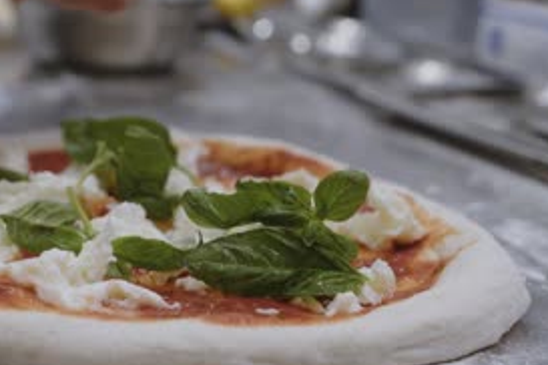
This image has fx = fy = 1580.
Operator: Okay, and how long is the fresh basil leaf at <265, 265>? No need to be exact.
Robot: 64 mm
